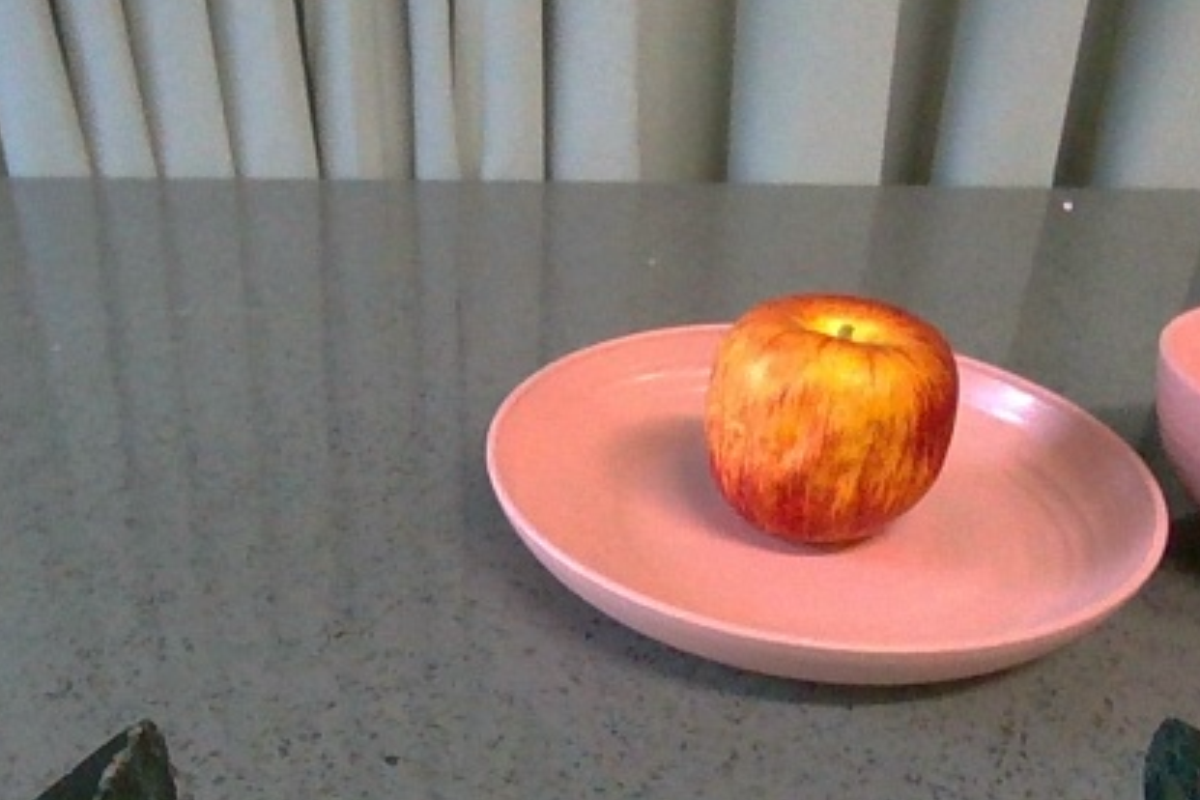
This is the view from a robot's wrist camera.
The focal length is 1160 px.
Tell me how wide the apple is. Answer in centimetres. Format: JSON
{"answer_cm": 6.7}
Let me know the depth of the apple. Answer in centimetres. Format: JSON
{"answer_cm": 30.1}
